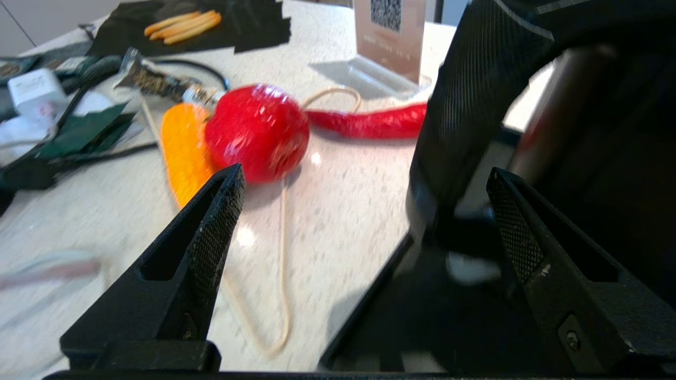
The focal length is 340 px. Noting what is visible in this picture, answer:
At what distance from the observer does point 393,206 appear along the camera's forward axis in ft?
0.899

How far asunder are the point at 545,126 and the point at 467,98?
0.051 meters

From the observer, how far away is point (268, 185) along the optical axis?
11.84 inches

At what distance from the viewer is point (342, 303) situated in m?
0.228

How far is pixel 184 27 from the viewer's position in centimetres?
54.1

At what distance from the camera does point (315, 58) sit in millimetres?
445

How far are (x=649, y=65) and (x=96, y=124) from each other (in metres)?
0.425

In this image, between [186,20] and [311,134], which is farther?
[186,20]

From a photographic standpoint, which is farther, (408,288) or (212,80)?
(212,80)

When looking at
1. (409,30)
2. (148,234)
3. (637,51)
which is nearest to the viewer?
(637,51)

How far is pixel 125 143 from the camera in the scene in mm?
360

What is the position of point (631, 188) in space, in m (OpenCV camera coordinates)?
(0.101, -0.002, 0.118)

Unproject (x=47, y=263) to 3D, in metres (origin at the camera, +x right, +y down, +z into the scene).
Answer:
(-0.225, 0.053, 0.265)

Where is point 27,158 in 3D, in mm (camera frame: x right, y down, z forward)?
(-296, -35, 326)

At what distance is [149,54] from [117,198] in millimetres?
296

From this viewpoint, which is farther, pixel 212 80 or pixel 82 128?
pixel 212 80

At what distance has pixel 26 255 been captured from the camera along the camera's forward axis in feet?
0.911

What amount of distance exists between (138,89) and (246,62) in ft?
0.459

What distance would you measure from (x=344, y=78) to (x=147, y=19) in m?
0.422

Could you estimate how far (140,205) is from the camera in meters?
0.300

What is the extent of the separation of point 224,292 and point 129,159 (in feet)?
0.627

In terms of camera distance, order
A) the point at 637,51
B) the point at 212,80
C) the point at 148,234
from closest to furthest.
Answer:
the point at 637,51 → the point at 148,234 → the point at 212,80

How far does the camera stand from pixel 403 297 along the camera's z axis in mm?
226
